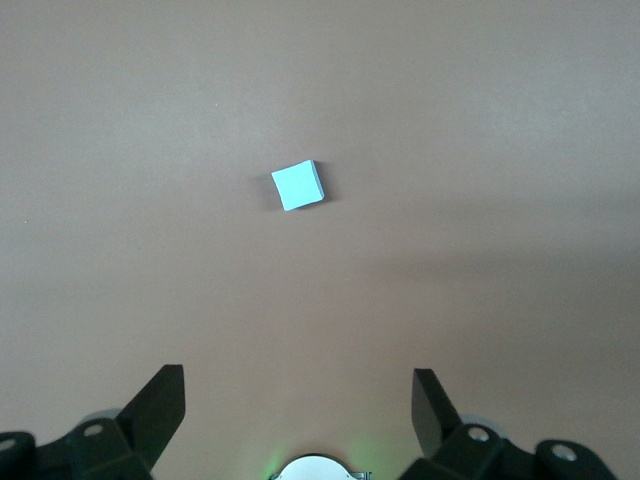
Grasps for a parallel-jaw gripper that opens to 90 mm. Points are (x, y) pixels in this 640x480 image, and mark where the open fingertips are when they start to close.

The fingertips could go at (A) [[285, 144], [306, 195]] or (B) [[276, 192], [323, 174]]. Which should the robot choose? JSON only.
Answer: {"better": "B", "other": "finger_hits_object"}

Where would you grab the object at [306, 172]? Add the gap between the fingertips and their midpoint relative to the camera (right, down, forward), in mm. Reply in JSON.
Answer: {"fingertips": [[275, 193], [325, 176]], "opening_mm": 80, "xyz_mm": [-35, -91, 591]}

